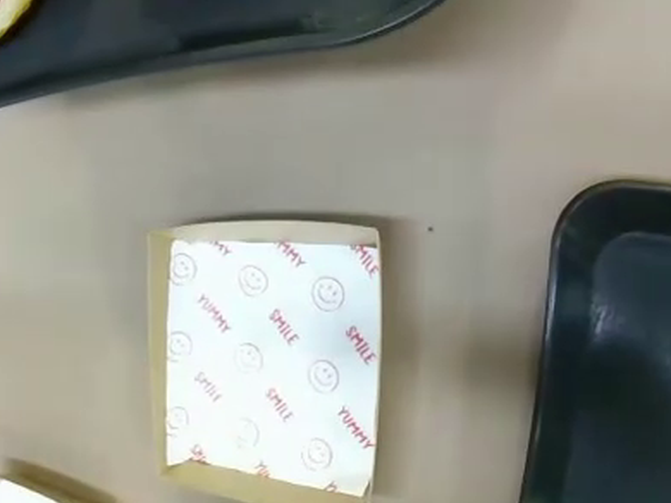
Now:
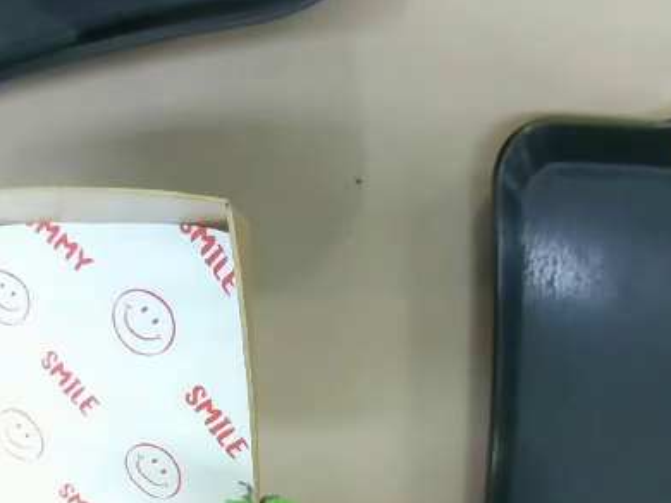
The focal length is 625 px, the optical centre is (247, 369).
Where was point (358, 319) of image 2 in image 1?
[414, 366]
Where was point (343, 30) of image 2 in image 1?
[430, 73]
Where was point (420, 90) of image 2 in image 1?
[500, 140]
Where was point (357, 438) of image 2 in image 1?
[397, 484]
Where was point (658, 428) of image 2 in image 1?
out of view
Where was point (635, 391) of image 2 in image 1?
out of view
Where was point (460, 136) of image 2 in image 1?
[536, 192]
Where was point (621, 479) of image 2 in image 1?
out of view
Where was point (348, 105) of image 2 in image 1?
[427, 151]
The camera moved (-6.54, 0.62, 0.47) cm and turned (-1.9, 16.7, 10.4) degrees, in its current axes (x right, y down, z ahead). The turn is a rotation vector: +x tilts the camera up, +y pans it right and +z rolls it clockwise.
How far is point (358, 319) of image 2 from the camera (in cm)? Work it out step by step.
Match in image 1: (414, 366)
Lens distortion: small
With the camera's turn undone = (414, 366) rotated by (1.9, -16.7, -10.4) degrees = (224, 333)
Disparity in x = 224 - 358 = -134 px
Pixels from centre = 224 - 247 = -23 px
Depth = (focal length * move right - pixels from centre * move ahead) / disparity = (625 * (-6.54) - (-23) * 0.47) / (-134) = (-4087.5 - (-10.81)) / (-134) = -4076.69 / (-134) = 30.4 cm
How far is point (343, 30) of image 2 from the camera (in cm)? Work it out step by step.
Match in image 1: (430, 73)
Lens distortion: too large to triangulate
Depth by eye ~ 26.8 cm
